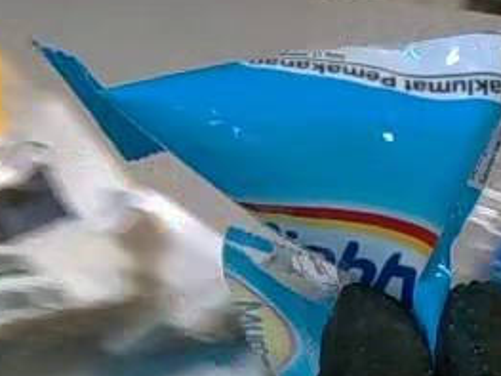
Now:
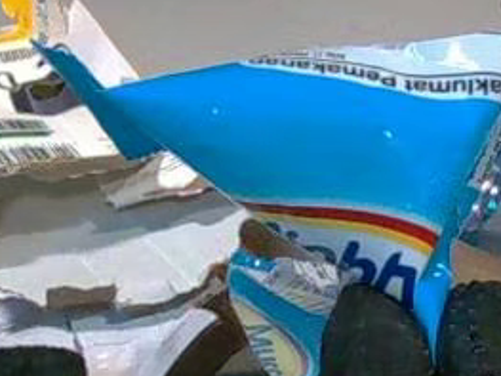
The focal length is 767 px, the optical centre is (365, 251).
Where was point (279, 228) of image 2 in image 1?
on the gripper
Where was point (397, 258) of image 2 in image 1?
moved
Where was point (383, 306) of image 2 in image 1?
on the gripper
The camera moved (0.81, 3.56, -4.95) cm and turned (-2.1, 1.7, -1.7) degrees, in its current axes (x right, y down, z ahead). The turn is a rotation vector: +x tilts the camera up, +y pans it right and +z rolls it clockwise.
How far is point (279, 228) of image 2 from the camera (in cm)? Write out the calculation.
In image 1: it moves with the camera, so can't triangulate
Depth ~ 10.3 cm
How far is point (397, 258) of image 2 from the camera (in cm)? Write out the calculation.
In image 1: it moved, so can't triangulate
Depth ~ 9.9 cm
